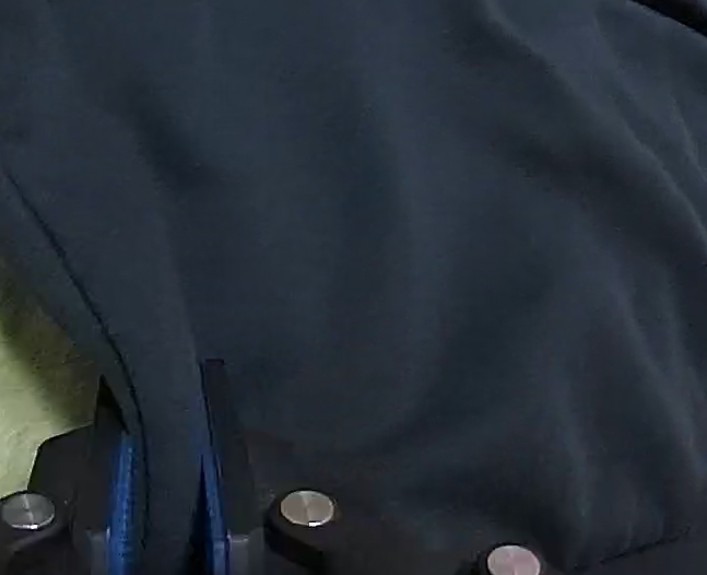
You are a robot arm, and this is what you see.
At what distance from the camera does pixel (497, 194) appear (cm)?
17.2 centimetres.
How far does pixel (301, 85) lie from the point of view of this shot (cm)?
16.0 centimetres.
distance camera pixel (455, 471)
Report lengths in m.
0.132 metres.
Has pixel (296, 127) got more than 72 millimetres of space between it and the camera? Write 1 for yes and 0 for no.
1
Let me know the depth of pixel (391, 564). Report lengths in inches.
2.9 inches.
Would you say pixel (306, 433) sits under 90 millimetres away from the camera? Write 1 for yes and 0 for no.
0
